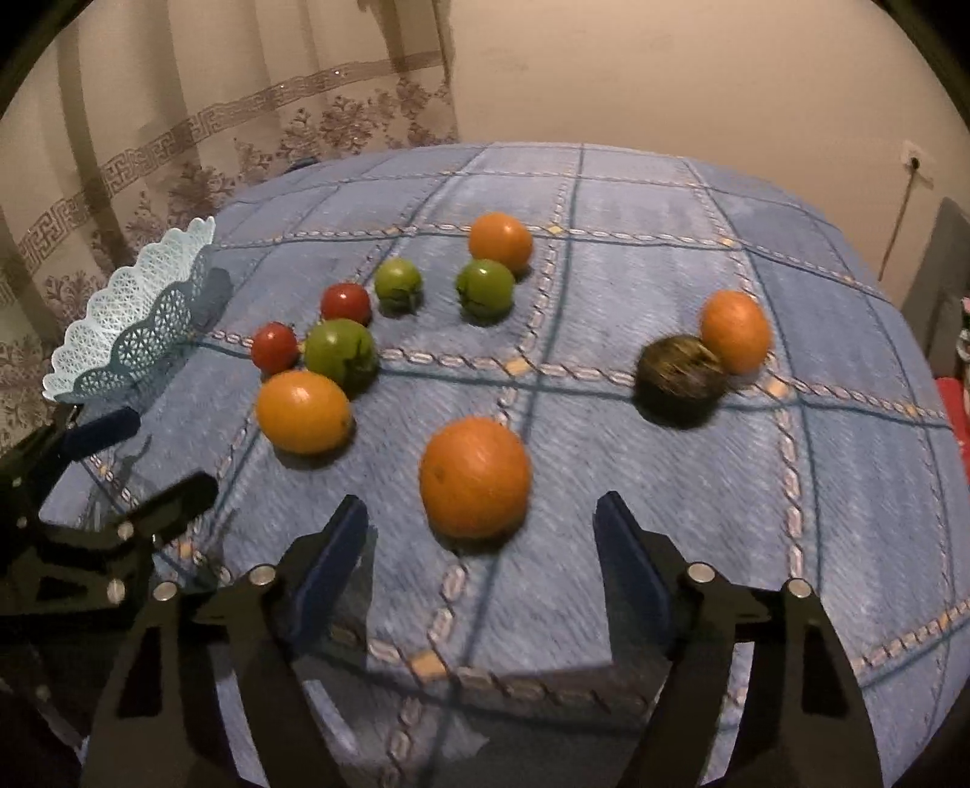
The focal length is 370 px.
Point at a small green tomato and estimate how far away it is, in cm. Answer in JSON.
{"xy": [483, 285], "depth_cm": 17.6}
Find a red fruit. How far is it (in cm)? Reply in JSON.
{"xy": [274, 351], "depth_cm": 17.6}
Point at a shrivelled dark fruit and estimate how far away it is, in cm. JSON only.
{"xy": [682, 381], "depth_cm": 12.9}
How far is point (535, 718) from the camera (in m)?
0.082
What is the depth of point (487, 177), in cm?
32.1
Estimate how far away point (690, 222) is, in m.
0.230
